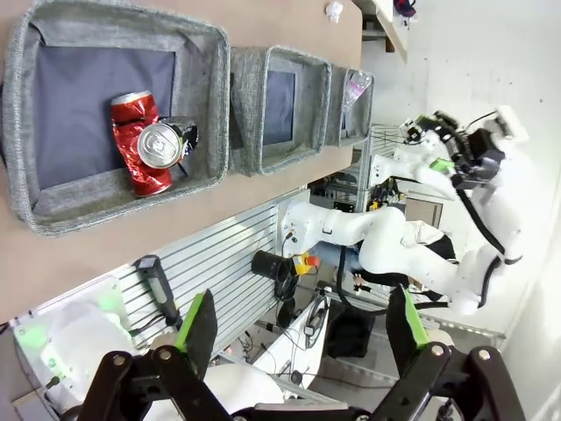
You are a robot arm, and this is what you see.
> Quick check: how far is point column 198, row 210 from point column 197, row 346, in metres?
It's about 0.433 metres.
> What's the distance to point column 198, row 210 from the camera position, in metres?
Point column 198, row 210 sits about 0.528 metres away.
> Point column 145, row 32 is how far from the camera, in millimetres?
Roughly 323 millimetres.
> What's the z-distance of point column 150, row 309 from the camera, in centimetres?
The camera is 63.2 centimetres from point column 150, row 309.
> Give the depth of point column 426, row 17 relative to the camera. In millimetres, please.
2705 millimetres, roughly.
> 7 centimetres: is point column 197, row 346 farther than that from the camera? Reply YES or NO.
YES
